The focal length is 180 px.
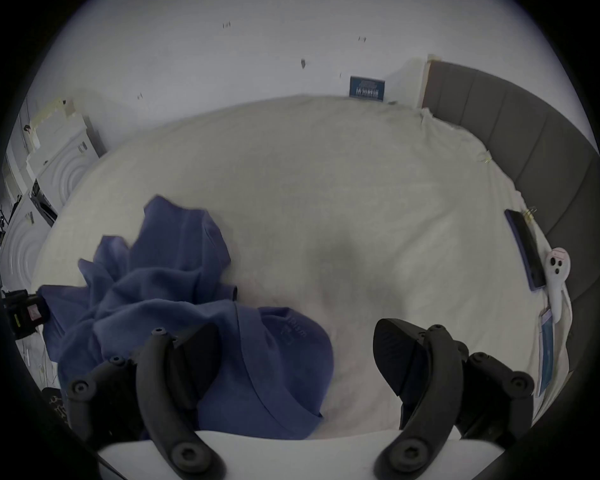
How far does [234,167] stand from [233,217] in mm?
118

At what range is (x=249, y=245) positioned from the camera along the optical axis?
0.18 m

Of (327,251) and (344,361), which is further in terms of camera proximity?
(327,251)

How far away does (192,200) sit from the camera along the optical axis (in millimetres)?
234

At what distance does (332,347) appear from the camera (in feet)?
0.42

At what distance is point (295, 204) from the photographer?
8.45 inches

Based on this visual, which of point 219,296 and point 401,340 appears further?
point 219,296

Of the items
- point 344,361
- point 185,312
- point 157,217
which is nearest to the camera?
point 185,312

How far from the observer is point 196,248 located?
6.95 inches

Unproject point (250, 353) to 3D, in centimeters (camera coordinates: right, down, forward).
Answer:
(-2.3, 5.2, 7.1)

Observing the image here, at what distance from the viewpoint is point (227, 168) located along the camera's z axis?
275mm

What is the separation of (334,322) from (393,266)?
0.08m

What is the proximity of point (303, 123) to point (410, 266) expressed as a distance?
1.306 feet

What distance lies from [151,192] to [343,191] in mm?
345

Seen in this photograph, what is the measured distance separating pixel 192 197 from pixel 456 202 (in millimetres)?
406

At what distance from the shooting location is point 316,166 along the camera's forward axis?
26.1 cm

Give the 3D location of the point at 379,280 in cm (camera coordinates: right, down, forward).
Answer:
(7.4, 3.8, 15.6)

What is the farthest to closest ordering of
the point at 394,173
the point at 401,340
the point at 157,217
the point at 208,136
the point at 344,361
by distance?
1. the point at 208,136
2. the point at 394,173
3. the point at 157,217
4. the point at 344,361
5. the point at 401,340

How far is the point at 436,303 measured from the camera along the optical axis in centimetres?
13.5

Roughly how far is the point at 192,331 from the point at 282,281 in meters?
0.11

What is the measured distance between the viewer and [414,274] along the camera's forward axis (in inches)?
6.09

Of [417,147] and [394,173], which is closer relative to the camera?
[394,173]

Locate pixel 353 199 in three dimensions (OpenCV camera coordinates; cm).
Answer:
(6.7, -5.0, 21.4)
